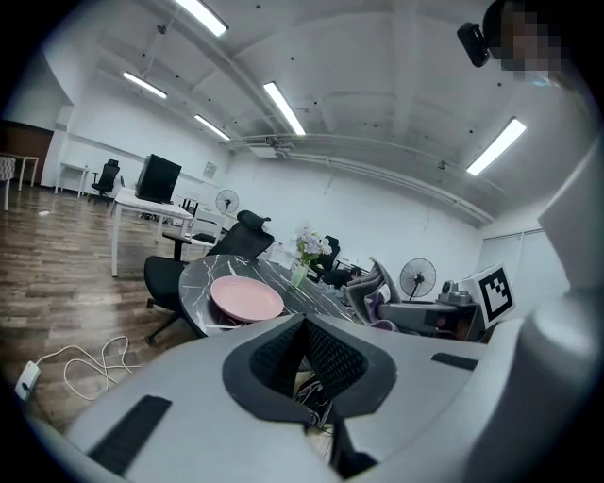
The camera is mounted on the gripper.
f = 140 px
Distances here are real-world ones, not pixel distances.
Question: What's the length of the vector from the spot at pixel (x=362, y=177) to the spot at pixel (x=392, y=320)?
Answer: I'd say 3.70 m.

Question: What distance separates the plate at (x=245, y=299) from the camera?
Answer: The depth is 0.47 m.

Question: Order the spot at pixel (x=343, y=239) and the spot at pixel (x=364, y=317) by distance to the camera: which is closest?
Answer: The spot at pixel (x=364, y=317) is closer.

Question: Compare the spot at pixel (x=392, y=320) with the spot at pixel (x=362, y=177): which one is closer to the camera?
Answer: The spot at pixel (x=392, y=320) is the nearer one.

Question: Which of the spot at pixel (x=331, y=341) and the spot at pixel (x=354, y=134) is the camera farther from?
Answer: Probably the spot at pixel (x=354, y=134).

